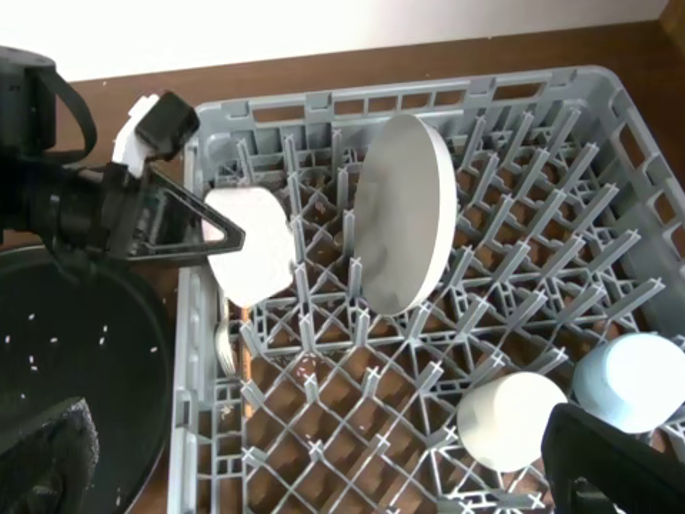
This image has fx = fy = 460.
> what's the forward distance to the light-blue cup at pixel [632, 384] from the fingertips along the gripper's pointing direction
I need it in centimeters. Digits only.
20.1
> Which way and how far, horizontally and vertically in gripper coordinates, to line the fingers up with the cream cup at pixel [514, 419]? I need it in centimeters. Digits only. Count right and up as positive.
+15.6, -19.1
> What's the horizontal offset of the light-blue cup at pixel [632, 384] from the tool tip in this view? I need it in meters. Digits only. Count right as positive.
+0.239
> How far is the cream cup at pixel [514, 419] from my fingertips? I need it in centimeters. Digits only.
31.8
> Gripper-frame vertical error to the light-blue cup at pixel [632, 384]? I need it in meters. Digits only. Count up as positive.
-0.159
